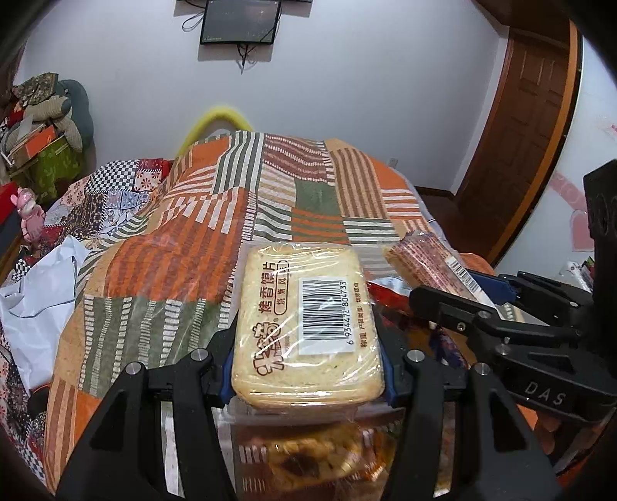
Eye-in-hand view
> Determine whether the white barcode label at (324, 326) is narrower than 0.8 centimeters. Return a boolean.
false
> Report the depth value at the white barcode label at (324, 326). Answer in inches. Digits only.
3.3
